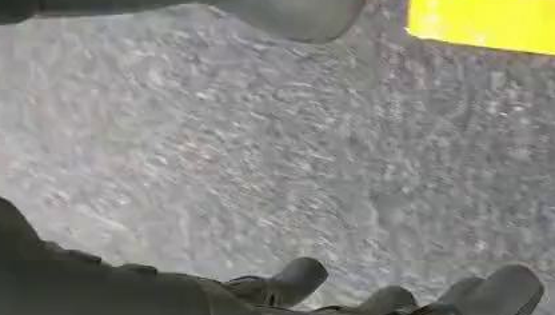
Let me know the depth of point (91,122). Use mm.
1123 millimetres from the camera.
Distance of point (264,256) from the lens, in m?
It's roughly 0.887 metres from the lens.
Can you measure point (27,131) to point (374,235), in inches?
That's roughly 34.0 inches.
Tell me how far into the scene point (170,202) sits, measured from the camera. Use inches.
Point (170,202) sits about 40.2 inches away.
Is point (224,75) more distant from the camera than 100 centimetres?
no
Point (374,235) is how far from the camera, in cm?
72.9 centimetres from the camera.
